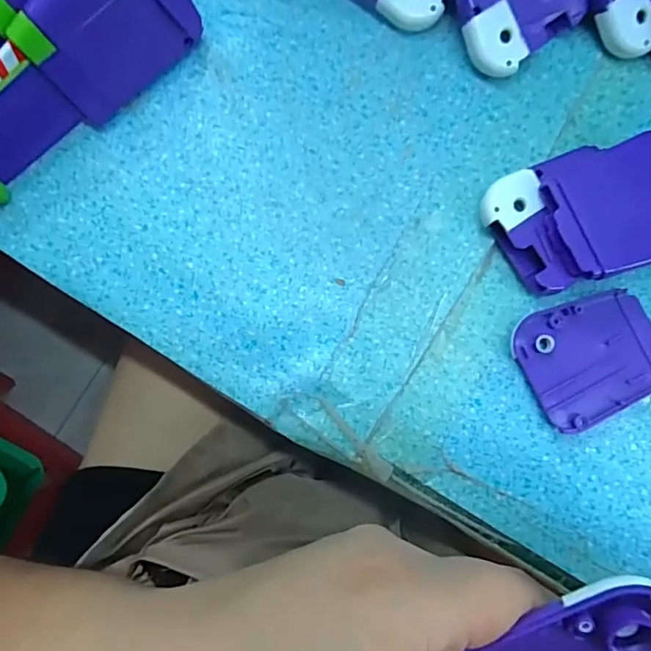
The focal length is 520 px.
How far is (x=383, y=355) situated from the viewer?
0.225m

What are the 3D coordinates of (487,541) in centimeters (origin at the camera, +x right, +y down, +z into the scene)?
(7.1, 9.4, 22.3)

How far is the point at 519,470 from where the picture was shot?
22.3cm

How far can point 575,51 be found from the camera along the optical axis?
232 mm

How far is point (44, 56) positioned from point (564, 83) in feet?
0.699

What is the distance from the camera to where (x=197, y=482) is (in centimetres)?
36.7

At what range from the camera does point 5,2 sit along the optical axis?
18.7 cm

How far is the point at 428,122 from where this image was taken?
23.0 centimetres

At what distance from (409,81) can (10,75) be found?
0.158 m

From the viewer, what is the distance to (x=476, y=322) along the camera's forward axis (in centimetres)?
22.6

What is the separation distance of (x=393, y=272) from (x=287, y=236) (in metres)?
0.049

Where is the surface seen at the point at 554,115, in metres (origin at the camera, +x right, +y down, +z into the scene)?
(0.102, -0.093, 0.230)

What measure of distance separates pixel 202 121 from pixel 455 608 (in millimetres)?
207

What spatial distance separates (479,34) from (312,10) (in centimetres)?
7.4

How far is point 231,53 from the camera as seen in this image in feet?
0.750

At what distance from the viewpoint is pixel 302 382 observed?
0.224 m

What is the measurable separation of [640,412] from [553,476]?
0.156ft

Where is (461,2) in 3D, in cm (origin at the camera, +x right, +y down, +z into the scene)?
(5.7, -13.5, 21.8)
